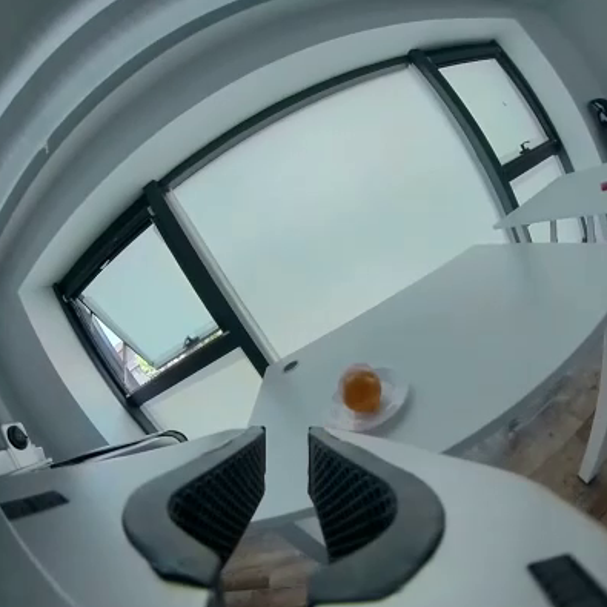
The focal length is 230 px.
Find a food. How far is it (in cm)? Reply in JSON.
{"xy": [361, 384], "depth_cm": 33.8}
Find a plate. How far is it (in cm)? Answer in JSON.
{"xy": [344, 418], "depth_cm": 35.4}
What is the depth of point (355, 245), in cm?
107.9
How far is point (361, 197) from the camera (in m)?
1.039
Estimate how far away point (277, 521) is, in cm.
24.0
